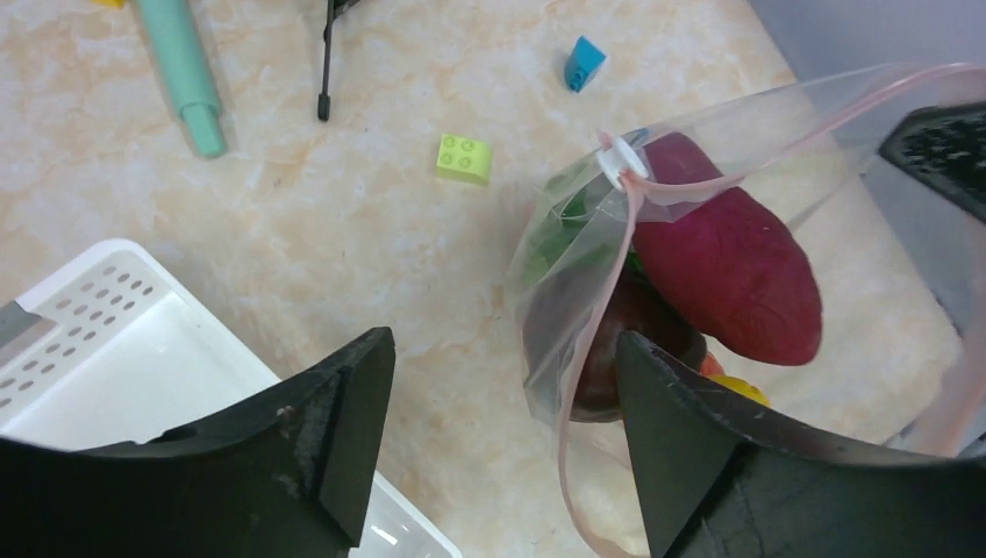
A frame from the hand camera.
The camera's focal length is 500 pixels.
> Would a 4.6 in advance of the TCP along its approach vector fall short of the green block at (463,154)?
Yes.
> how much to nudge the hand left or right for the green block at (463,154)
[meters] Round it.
0.03 m left.
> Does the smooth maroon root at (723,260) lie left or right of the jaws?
Right.
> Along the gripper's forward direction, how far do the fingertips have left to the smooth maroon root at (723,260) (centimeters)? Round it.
~4 cm.
